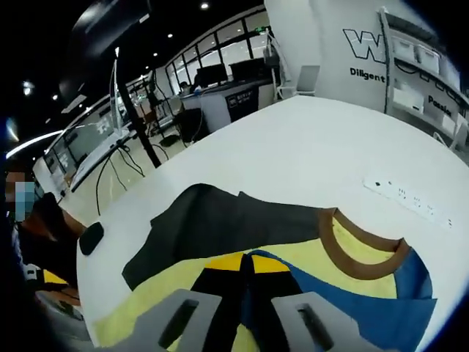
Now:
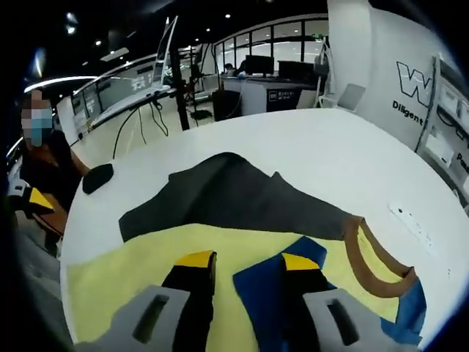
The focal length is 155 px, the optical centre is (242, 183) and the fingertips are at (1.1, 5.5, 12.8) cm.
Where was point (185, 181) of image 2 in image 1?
[165, 222]
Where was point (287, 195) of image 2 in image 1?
[257, 209]
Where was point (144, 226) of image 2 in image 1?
[144, 273]
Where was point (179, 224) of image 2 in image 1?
[171, 264]
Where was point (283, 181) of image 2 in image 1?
[249, 197]
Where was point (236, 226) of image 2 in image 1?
[219, 252]
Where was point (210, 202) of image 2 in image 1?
[191, 236]
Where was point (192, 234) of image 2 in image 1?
[184, 269]
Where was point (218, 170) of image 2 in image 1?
[191, 202]
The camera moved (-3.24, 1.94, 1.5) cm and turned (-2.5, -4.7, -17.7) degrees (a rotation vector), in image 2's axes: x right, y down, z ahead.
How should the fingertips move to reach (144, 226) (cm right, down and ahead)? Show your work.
Same point in image 1: (144, 273)
Lens distortion: too large to triangulate
Depth by eye: about 16.7 cm
Right of the camera: about -12.8 cm
Down from the camera: about 5.6 cm
From the fingertips = (right, down, depth) - fingertips = (-12.8, 5.6, 16.7) - (1.1, 5.5, 12.8) = (-13.9, 0.1, 3.9) cm
Would closing now pinch that exact spot? no
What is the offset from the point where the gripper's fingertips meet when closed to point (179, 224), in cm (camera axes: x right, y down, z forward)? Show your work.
Same point in image 1: (171, 264)
Lens distortion: too large to triangulate
Depth by eye: about 17.2 cm
Right of the camera: about -7.7 cm
Down from the camera: about 5.0 cm
From the fingertips = (right, down, depth) - fingertips = (-7.7, 5.0, 17.2) - (1.1, 5.5, 12.8) = (-8.8, -0.5, 4.4) cm
Would closing now pinch that exact spot? no
